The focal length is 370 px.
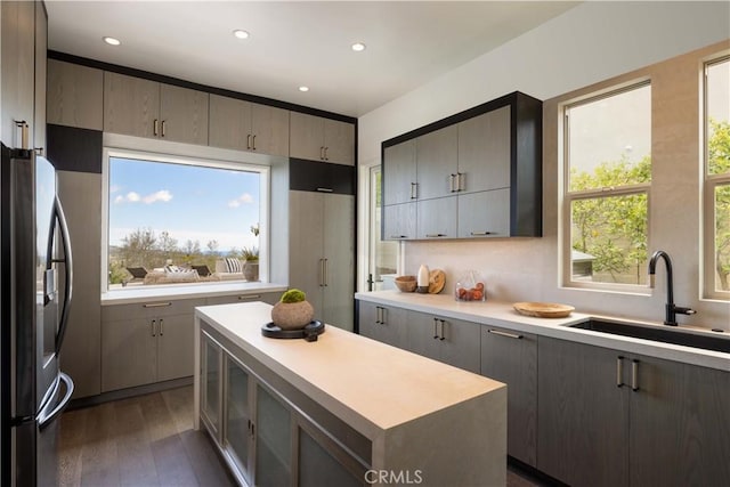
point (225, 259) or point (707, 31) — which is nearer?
point (707, 31)

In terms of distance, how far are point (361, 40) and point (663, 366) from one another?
2757 mm

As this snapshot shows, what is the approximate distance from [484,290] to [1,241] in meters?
2.82

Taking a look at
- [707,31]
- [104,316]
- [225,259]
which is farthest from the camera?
[225,259]

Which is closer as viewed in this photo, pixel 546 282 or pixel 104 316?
pixel 546 282

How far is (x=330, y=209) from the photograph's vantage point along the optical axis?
4.36 meters

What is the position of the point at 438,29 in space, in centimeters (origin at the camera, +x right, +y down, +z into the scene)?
(53, -155, 269)

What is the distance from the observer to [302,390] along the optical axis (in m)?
1.25

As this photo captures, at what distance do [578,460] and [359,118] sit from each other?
3.92 meters

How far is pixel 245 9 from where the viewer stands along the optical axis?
247 centimetres

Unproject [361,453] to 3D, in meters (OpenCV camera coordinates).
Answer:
(-0.01, 0.58, 1.02)

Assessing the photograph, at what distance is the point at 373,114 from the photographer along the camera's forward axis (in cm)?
432

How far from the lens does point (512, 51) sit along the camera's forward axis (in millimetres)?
2842

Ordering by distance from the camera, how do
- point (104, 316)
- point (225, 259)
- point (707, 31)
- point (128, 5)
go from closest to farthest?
point (707, 31)
point (128, 5)
point (104, 316)
point (225, 259)

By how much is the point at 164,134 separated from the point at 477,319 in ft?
10.2

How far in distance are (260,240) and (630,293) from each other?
143 inches

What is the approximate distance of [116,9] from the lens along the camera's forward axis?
8.07ft

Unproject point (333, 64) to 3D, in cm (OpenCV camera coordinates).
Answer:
(-27, -155, 323)

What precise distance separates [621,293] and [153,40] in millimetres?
3692

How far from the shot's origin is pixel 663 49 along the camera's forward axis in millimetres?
2070

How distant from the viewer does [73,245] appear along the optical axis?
9.77ft

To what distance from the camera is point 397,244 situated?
13.3ft
